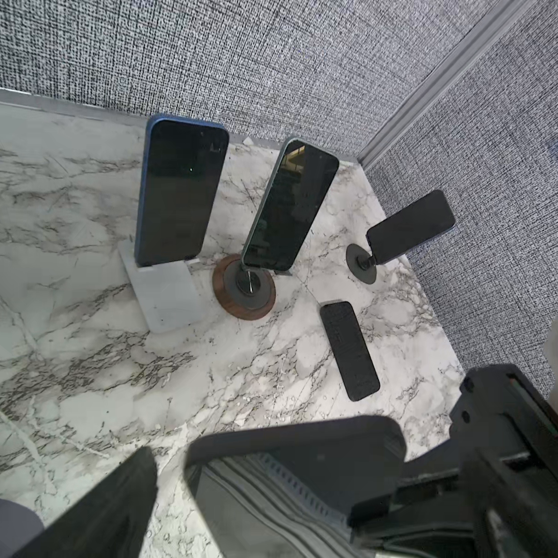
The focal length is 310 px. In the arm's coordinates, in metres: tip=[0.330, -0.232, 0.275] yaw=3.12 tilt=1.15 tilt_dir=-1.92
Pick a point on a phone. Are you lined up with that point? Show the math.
Phone: pixel (184, 149)
Where the gripper would land if it went straight down: (129, 492)
Gap right in the picture ≈ -0.051 m (measured parallel to the ground, though from here the point appears right of the landing spot)
Gap up in the picture ≈ 0.226 m
Picture right, in the arm's axes = (cos(yaw), sin(yaw)) = (cos(3.12), sin(3.12)) = (-1.000, 0.022)
Picture up, in the arm's axes = (-sin(yaw), cos(yaw)) = (-0.022, -1.000)
Move = gap right × picture right + gap up × picture up = -0.051 × (-1.000, 0.022) + 0.226 × (-0.022, -1.000) = (0.046, -0.227) m
Goal = tip + move = (0.330, -0.232) + (0.046, -0.227) = (0.376, -0.459) m
Length of the move = √(0.046² + (-0.227)²) = 0.232 m
Lined up (within 0.02 m)? 0.232 ≥ 0.02, so no
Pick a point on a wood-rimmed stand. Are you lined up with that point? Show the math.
Wood-rimmed stand: pixel (243, 285)
Where the gripper would land if it went straight down: (129, 492)
Gap right in the picture ≈ 0.076 m
Gap up in the picture ≈ 0.223 m
Picture right, in the arm's axes = (cos(yaw), sin(yaw)) = (cos(3.12), sin(3.12)) = (-1.000, 0.022)
Picture up, in the arm's axes = (-sin(yaw), cos(yaw)) = (-0.022, -1.000)
Move = gap right × picture right + gap up × picture up = 0.076 × (-1.000, 0.022) + 0.223 × (-0.022, -1.000) = (-0.081, -0.221) m
Goal = tip + move = (0.330, -0.232) + (-0.081, -0.221) = (0.249, -0.453) m
Length of the move = √((-0.081)² + (-0.221)²) = 0.235 m
Lined up (within 0.02 m)? 0.235 ≥ 0.02, so no
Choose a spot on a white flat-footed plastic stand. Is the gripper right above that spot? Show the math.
White flat-footed plastic stand: pixel (169, 299)
Where the gripper would land if it went straight down: (129, 492)
Gap right in the picture ≈ -0.010 m (measured parallel to the ground, though from here the point appears right of the landing spot)
Gap up in the picture ≈ 0.177 m
Picture right, in the arm's axes = (cos(yaw), sin(yaw)) = (cos(3.12), sin(3.12)) = (-1.000, 0.022)
Picture up, in the arm's axes = (-sin(yaw), cos(yaw)) = (-0.022, -1.000)
Move = gap right × picture right + gap up × picture up = -0.010 × (-1.000, 0.022) + 0.177 × (-0.022, -1.000) = (0.006, -0.177) m
Goal = tip + move = (0.330, -0.232) + (0.006, -0.177) = (0.336, -0.409) m
Length of the move = √(0.006² + (-0.177)²) = 0.177 m
Lined up (within 0.02 m)? 0.177 ≥ 0.02, so no
